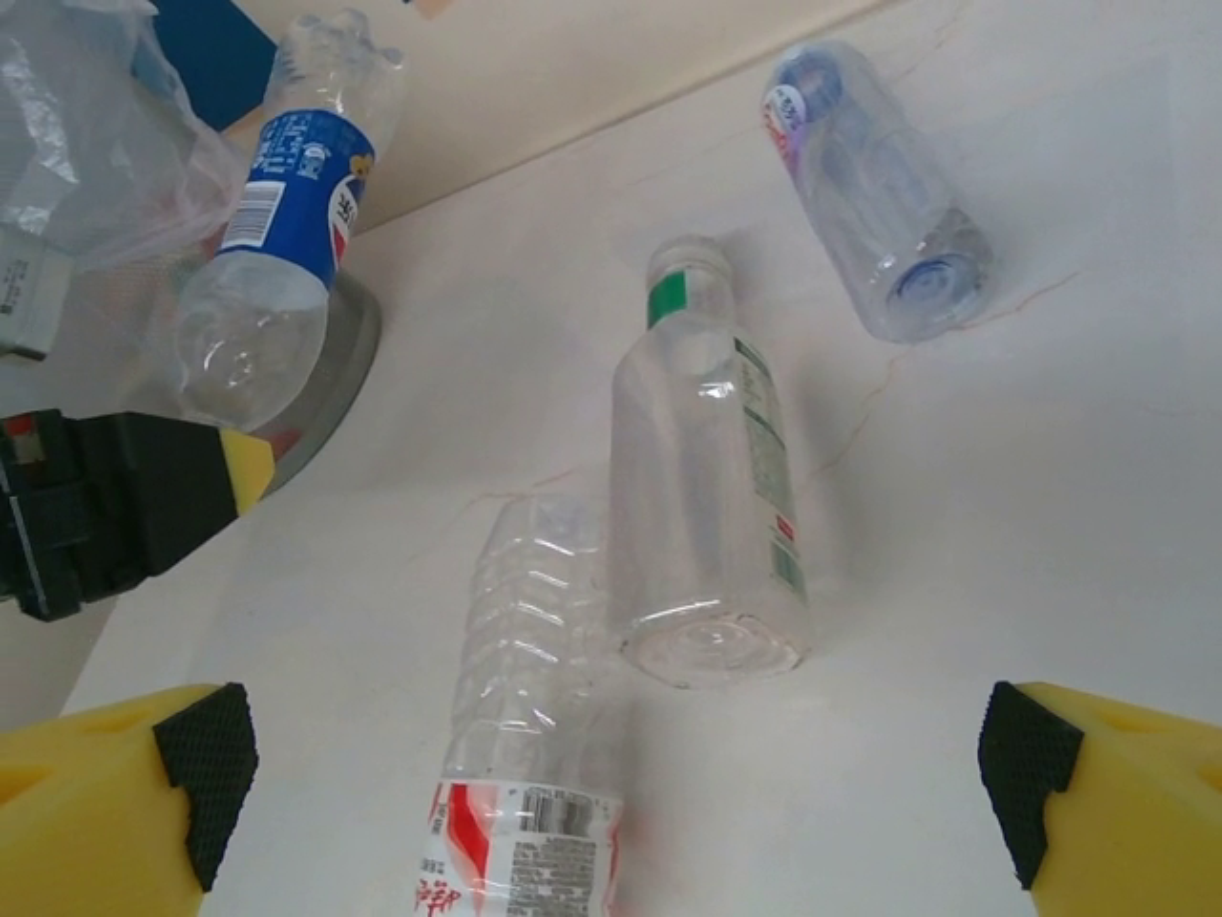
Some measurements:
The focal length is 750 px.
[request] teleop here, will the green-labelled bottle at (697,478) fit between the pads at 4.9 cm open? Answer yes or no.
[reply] no
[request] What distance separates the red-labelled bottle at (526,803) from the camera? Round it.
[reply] about 24 cm
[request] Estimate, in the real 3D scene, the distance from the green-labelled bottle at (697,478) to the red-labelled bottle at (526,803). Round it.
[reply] about 12 cm
